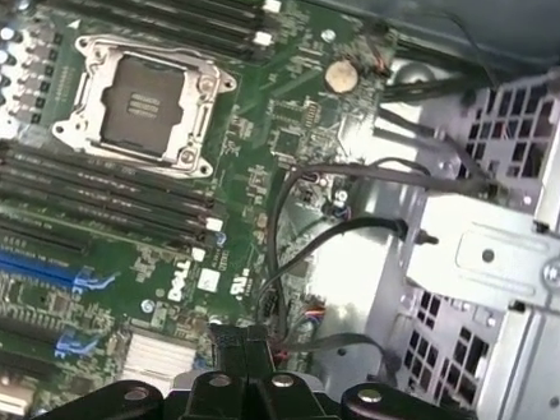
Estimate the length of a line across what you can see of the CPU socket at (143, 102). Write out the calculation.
Real size: about 8.4 cm
Edges: (79, 85), (210, 121)
Apparent size = sqrt((210 - 79)^2 + (121 - 85)^2) = 136 px
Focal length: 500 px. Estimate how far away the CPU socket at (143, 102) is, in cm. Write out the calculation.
Distance = focal length * real size / apparent size = 500 * 8.4 / 136 = 30.9 cm
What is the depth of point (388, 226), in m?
0.31
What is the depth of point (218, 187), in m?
0.32
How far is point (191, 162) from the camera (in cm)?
31.3
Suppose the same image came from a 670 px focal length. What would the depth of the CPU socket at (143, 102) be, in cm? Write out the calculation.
Distance = focal length * real size / apparent size = 670 * 8.4 / 136 = 41.4 cm
